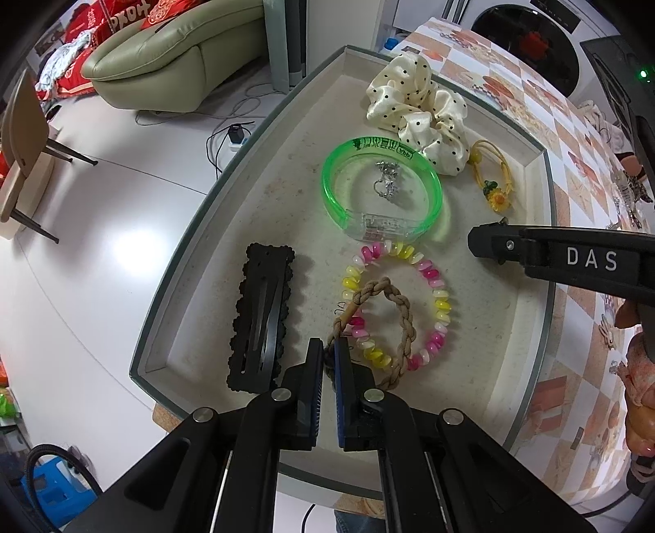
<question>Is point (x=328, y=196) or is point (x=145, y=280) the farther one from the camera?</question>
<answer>point (x=145, y=280)</answer>
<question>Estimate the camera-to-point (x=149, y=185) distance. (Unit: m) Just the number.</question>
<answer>0.753</answer>
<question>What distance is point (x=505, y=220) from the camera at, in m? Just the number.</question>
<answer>0.150</answer>
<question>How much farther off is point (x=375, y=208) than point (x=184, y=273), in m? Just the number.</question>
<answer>0.032</answer>
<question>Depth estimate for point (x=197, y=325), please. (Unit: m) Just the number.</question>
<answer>0.132</answer>
